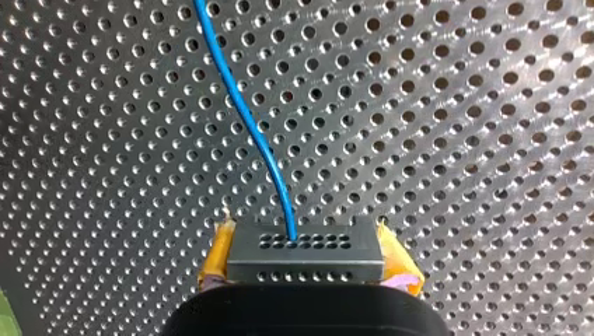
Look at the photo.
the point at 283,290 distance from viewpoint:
3.3 in.
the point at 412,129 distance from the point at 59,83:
10.2 in.
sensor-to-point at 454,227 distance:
12.1 in.
